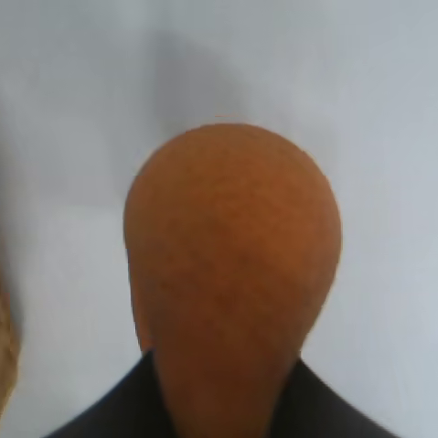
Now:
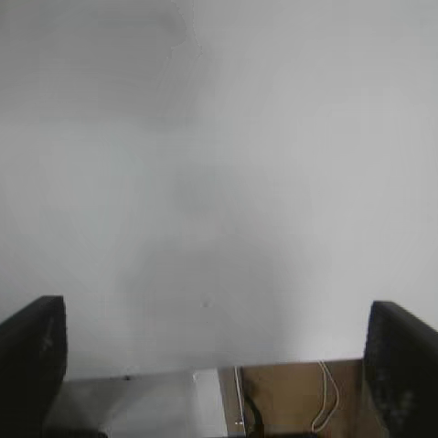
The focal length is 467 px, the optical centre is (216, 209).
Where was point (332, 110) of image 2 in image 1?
out of view
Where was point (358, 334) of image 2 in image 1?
out of view
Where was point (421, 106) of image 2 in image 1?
out of view
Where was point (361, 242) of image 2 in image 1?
out of view
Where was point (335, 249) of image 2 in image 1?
out of view
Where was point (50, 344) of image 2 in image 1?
on the gripper
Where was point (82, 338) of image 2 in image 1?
out of view
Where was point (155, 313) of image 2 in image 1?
out of view
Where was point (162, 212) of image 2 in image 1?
out of view
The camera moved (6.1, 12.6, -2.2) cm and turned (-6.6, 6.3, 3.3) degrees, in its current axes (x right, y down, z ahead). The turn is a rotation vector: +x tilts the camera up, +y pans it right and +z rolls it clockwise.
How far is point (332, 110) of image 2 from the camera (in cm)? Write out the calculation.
Match in image 1: out of view, so can't triangulate
Depth by eye: about 26.8 cm
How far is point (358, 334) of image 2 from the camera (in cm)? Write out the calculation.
Match in image 1: out of view, so can't triangulate
Depth by eye: about 32.4 cm
